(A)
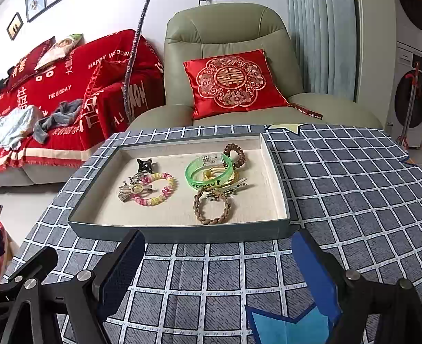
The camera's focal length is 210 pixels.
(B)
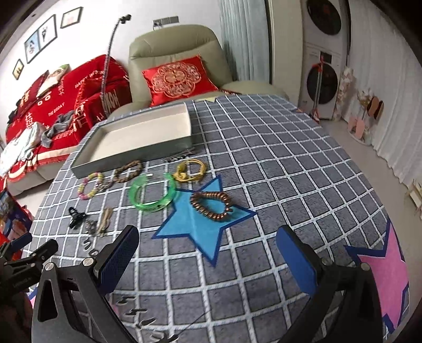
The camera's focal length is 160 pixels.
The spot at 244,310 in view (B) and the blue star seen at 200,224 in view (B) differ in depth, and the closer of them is the spot at 244,310 in view (B).
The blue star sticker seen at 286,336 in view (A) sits 137 millimetres from the camera.
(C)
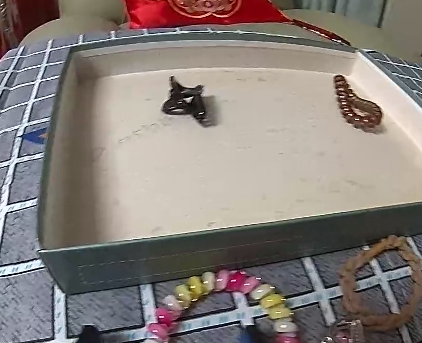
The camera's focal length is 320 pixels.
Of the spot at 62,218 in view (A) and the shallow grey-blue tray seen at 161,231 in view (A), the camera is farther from the spot at 62,218 in view (A).
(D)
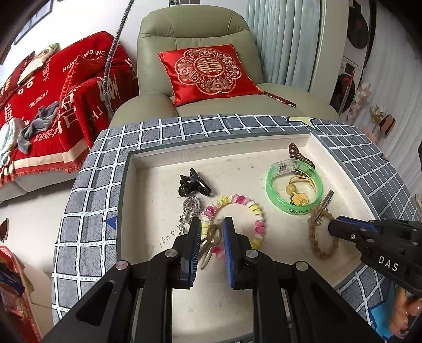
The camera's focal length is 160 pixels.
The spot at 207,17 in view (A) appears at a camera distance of 964 millimetres.
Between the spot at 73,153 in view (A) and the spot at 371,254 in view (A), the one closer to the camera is the spot at 371,254 in view (A).
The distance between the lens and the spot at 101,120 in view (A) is 839 millimetres.
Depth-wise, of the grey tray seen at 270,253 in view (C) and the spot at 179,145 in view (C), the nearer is the grey tray seen at 270,253 in view (C).
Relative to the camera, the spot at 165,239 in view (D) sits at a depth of 148 millimetres.
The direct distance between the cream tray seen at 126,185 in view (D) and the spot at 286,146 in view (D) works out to 241 millimetres.
